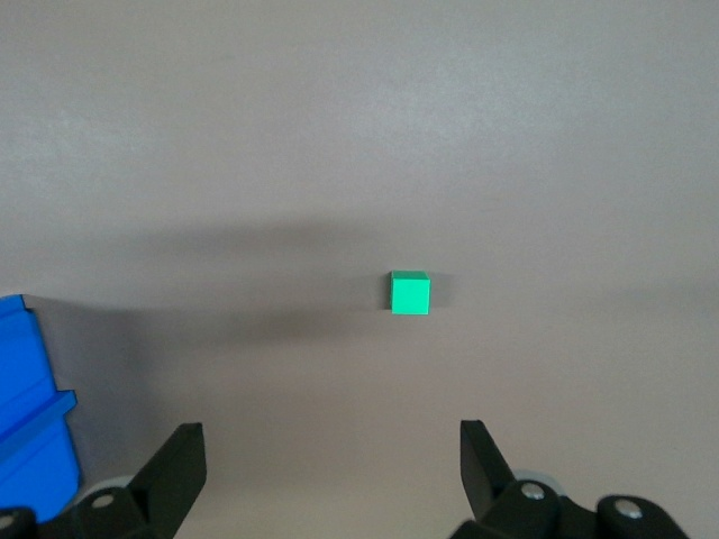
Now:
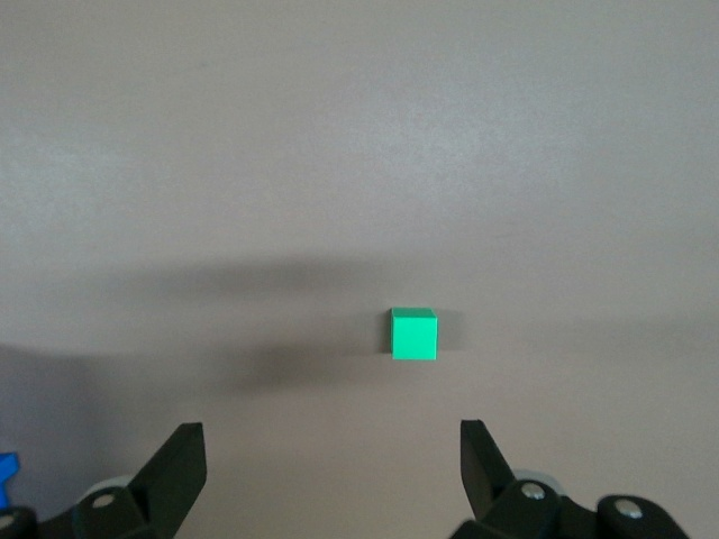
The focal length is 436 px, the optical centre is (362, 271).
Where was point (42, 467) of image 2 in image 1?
[95, 402]
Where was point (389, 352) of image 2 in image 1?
[389, 308]
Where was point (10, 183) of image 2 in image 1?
[61, 160]
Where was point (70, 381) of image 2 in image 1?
[116, 331]
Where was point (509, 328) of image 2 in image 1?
[492, 289]
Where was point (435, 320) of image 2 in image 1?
[428, 281]
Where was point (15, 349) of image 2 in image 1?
[69, 304]
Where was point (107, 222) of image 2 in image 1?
[146, 195]
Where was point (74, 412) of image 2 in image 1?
[121, 357]
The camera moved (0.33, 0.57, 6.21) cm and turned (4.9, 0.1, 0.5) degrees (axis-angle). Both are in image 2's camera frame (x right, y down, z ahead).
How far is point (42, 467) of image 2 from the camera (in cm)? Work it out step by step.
In image 1: (95, 402)
Lens distortion: small
With the camera's turn undone = (95, 402) rotated by (-4.9, -0.1, -0.5) degrees = (87, 446)
Shift in x = 87 − 42 = 45 px
Pixels from centre = 87 − 362 = -275 px
Depth = (focal length × move right − pixels from centre × move ahead) ÷ shift = (436 × 0.33 − (-275) × 6.21) ÷ 45 = (143.88 − (-1707.75)) ÷ 45 = 1851.63 ÷ 45 = 41.1 cm
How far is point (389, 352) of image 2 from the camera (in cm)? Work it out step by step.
In image 1: (389, 308)
Lens distortion: small
With the camera's turn undone = (389, 308) rotated by (-4.9, -0.1, -0.5) degrees = (389, 346)
Shift in y = 346 − 352 = -6 px, too small to triangulate
Depth ≈ 38.2 cm
